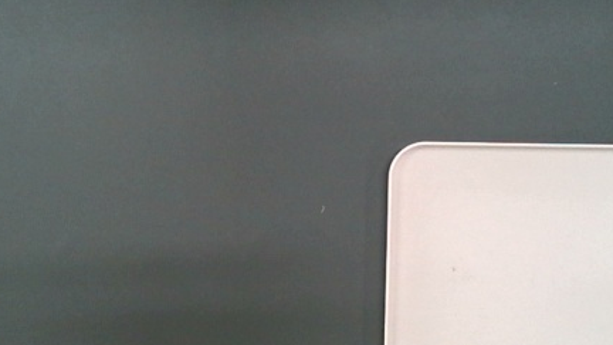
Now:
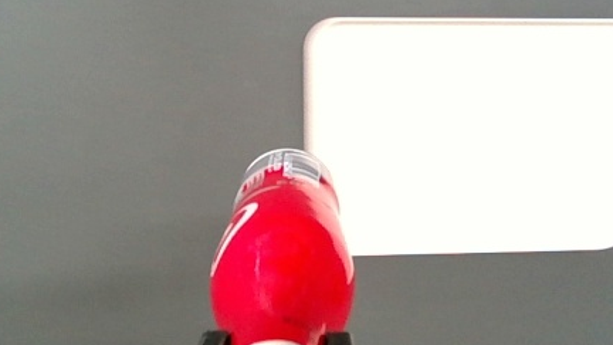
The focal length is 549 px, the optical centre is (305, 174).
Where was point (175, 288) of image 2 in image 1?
out of view
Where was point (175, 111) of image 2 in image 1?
[241, 237]
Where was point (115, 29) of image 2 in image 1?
[181, 149]
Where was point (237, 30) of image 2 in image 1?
[311, 153]
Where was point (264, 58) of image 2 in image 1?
[340, 184]
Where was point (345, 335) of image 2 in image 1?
on the gripper
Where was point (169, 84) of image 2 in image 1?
[236, 208]
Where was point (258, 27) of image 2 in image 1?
[334, 150]
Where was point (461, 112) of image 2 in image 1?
[563, 248]
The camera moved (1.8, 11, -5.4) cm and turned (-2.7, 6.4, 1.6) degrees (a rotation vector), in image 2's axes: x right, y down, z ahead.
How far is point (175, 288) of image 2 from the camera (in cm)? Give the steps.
Same point in image 1: out of view, so can't triangulate
Depth ~ 63.5 cm
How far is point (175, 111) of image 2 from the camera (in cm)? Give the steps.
Same point in image 1: (241, 237)
Lens distortion: small
With the camera's turn undone = (241, 237) rotated by (2.7, -6.4, -1.6) degrees = (180, 215)
Shift in y = 215 - 111 = 104 px
Pixels from centre = 215 - 174 = 41 px
Depth = (focal length * move down - pixels from centre * move ahead) / shift = (549 * 11 - 41 * (-5.4)) / 104 = (6039 - (-221.4)) / 104 = 6260.4 / 104 = 60.2 cm
